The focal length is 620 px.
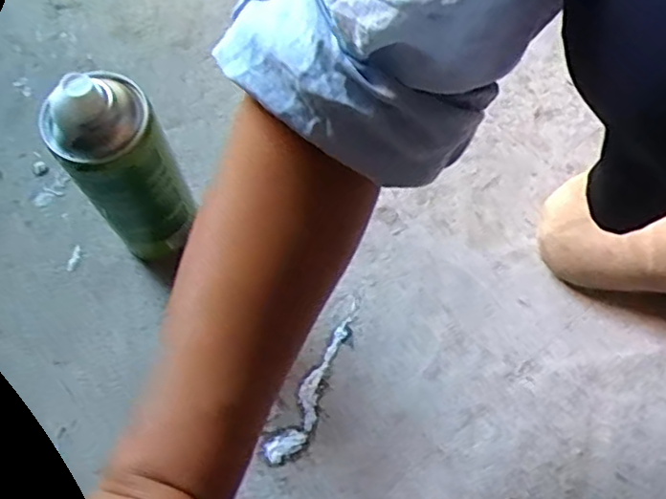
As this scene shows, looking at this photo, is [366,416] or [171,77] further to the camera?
[171,77]

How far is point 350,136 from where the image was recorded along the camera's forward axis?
265 mm

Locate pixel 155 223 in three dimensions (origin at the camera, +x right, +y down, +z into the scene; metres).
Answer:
(-0.126, -0.019, 0.444)

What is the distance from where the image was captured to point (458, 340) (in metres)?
0.475

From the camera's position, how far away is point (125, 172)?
1.247 feet

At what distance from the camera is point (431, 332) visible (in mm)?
478

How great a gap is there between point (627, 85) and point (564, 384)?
320 millimetres

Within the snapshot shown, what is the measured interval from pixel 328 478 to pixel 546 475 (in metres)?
0.152

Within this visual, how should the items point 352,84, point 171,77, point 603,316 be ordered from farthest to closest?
point 171,77 → point 603,316 → point 352,84

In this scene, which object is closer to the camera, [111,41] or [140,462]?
[140,462]

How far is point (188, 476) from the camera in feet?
0.831

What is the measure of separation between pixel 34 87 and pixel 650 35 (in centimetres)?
52.8

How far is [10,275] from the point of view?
49.5cm

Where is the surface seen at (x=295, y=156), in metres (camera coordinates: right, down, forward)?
(-0.017, -0.041, 0.277)

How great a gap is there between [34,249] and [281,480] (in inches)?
10.49

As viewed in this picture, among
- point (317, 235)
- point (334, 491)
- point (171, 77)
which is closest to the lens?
point (317, 235)

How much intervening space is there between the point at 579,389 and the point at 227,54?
1.140ft

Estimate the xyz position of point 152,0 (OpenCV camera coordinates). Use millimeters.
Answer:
(-174, -240, 601)

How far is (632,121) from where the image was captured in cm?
18.9

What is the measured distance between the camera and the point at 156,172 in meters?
0.398

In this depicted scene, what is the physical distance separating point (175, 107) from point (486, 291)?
30.8 centimetres

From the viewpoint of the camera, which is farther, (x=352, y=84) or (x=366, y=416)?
(x=366, y=416)

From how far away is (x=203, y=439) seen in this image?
0.257 meters
